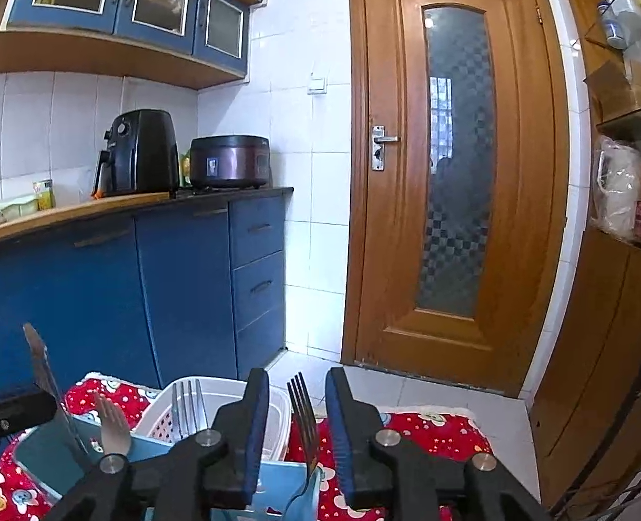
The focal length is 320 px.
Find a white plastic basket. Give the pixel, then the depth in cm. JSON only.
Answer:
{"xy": [222, 393], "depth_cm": 29.9}

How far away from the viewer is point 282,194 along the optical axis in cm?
132.7

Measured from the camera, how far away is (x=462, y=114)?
1049 millimetres

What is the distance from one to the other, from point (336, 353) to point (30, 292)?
1284 millimetres

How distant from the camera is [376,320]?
4.453ft

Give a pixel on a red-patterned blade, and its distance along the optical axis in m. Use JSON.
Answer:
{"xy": [40, 367], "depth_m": 0.122}

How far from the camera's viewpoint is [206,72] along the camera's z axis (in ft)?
3.772

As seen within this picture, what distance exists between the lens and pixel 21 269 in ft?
1.309

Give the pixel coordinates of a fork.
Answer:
(303,415)

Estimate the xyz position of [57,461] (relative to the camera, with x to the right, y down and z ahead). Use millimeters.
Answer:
(-186, 138, 136)

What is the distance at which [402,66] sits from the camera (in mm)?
1074

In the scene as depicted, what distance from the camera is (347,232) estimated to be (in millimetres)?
1325

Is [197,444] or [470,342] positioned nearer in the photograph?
[197,444]

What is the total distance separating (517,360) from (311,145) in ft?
4.096

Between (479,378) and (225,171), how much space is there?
1333 millimetres

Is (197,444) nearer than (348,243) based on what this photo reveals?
Yes

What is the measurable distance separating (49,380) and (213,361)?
962 millimetres

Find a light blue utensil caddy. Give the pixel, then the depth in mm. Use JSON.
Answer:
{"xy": [294, 504], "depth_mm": 146}

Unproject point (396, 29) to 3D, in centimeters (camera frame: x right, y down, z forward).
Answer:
(32.3, -93.9, 103.4)

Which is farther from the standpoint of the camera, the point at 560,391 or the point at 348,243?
the point at 348,243

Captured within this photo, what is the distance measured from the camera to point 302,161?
132.0 cm
